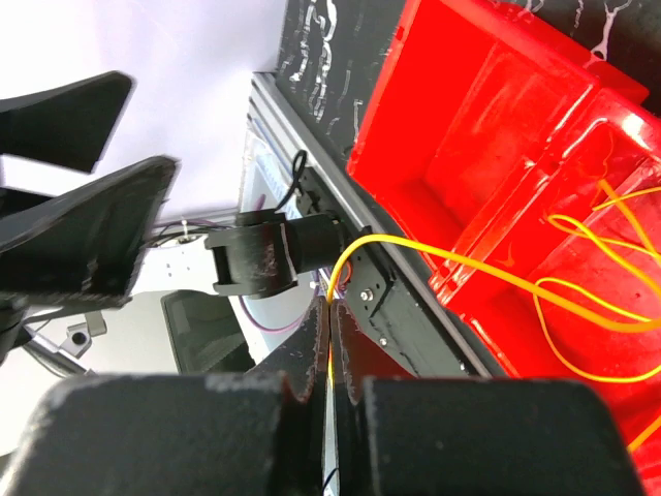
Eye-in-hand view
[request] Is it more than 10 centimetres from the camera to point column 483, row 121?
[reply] yes
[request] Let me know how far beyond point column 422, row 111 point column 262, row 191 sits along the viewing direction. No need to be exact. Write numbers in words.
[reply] forty centimetres
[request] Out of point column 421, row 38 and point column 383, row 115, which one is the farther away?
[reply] point column 383, row 115
